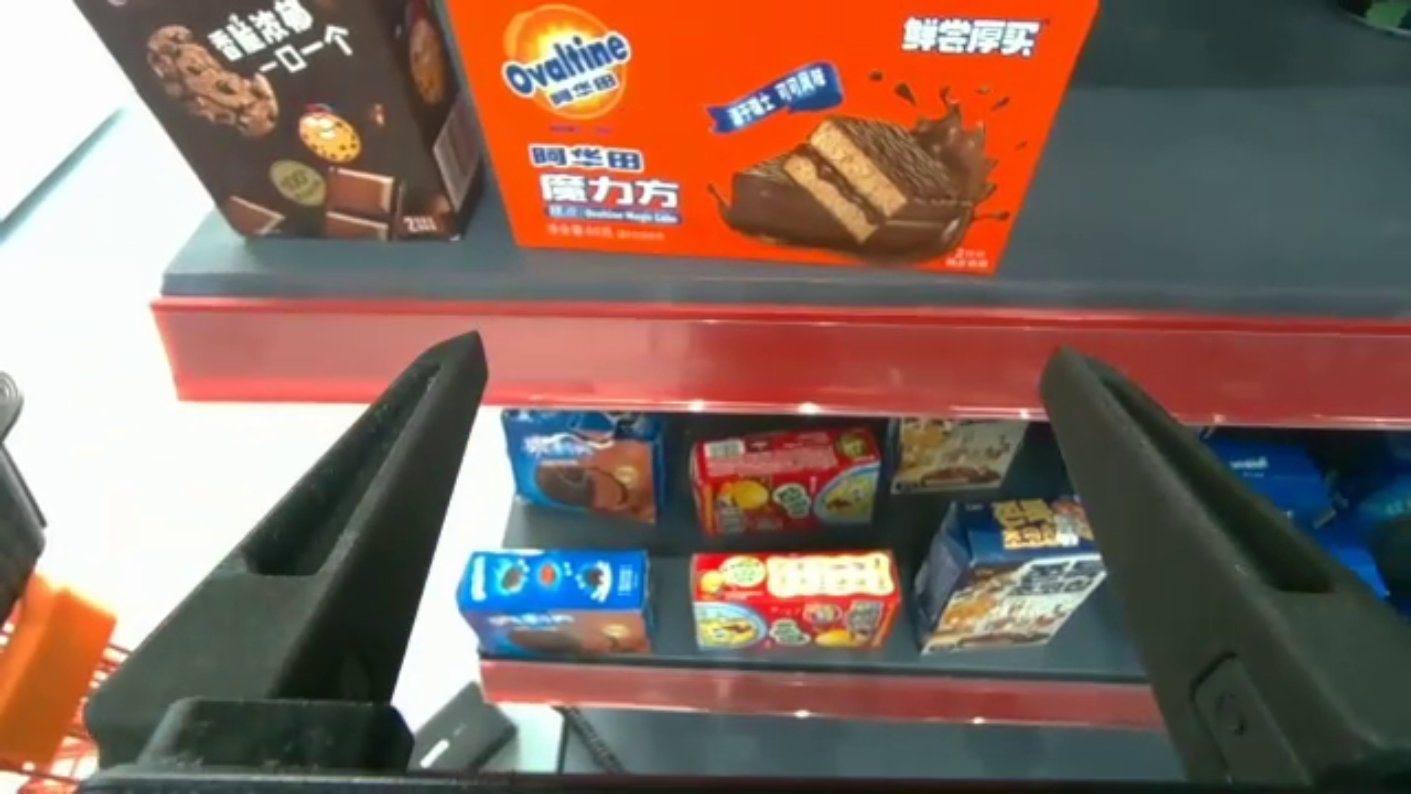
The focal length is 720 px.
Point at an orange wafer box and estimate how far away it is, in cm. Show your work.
Pixel: (770, 133)
Endpoints: (486, 136), (1046, 136)
Span in pixels = 1046 - 486 = 560 px
Physical span ≈ 15.7 cm
Depth = focal length × physical span / span in pixels = 720 × 15.7 / 560 = 20.2 cm
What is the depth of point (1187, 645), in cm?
8.8
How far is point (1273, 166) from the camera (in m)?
0.262
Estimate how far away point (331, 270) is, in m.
0.232
